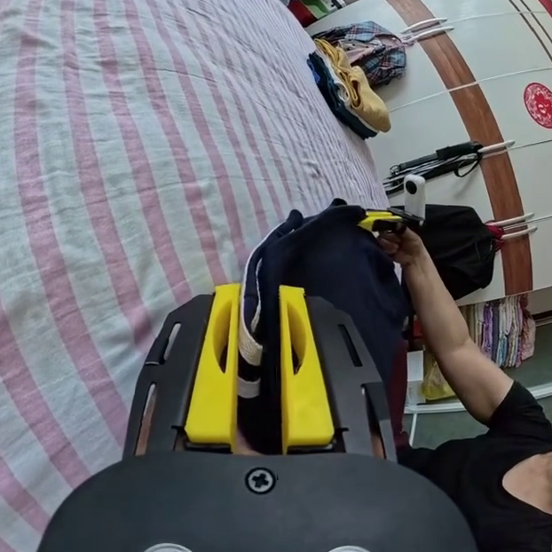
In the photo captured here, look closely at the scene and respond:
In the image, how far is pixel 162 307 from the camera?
165 mm

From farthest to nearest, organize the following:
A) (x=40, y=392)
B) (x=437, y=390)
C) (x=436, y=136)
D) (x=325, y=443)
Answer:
(x=437, y=390) > (x=436, y=136) > (x=40, y=392) > (x=325, y=443)

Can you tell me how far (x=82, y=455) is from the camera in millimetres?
92

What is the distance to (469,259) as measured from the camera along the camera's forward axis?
1.62 m

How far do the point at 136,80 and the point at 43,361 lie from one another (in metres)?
0.25

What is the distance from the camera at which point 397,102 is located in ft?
5.29

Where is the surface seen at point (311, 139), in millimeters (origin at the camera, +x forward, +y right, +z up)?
(519, 85, 307)

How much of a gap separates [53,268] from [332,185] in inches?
21.22

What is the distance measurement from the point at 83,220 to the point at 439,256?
210.3cm

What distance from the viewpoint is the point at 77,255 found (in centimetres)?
12.1

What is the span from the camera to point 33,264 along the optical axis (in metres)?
0.10

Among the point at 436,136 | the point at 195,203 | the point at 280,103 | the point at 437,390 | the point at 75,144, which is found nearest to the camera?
the point at 75,144

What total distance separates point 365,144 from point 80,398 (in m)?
1.39

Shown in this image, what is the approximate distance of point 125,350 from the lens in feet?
0.44

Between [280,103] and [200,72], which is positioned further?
[280,103]

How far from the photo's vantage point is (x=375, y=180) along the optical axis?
1.05 m

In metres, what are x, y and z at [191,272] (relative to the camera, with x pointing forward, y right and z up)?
(0.192, -0.067, 0.003)

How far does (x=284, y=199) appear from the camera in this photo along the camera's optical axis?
0.33m

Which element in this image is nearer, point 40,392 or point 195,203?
point 40,392

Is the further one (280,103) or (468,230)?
(468,230)

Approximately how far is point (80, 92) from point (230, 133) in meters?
0.17

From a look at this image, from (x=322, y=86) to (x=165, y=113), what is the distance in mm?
868

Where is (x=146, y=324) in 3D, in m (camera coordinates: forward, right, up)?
(0.152, -0.087, -0.032)
